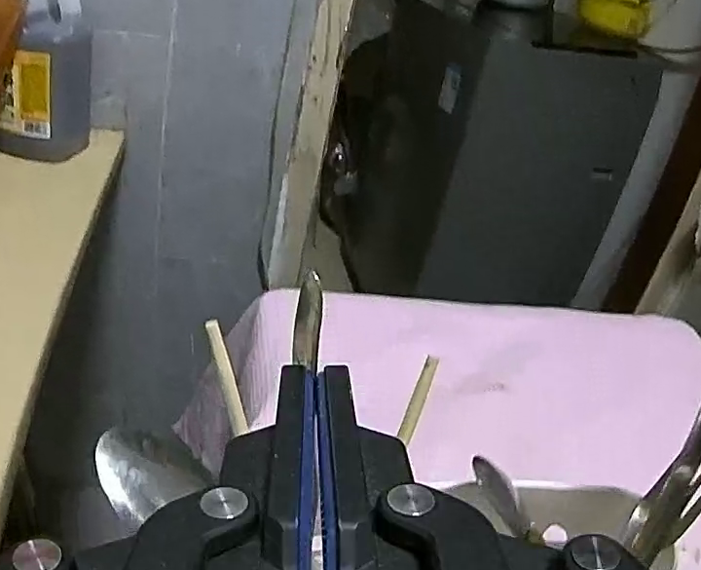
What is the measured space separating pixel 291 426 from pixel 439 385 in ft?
1.114

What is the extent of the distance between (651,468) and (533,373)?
0.415 ft

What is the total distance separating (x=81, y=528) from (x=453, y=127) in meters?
1.075

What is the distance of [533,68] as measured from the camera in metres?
1.080

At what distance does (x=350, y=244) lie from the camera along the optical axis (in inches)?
71.07

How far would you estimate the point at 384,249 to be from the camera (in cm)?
154.7

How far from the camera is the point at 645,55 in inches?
46.76

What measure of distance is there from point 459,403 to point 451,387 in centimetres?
1.7

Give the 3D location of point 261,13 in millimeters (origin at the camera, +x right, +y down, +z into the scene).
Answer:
(-96, -299, 611)

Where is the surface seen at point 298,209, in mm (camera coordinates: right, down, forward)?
(-68, -99, 781)

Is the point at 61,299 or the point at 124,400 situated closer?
the point at 61,299

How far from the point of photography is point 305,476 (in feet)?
0.299

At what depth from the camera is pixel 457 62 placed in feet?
3.779

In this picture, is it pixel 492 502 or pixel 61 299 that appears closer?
pixel 492 502

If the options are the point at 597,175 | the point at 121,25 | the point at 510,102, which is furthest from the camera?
the point at 597,175

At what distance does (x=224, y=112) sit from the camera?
0.674m

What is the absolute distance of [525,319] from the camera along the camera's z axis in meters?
0.526

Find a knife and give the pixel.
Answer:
[310,319]
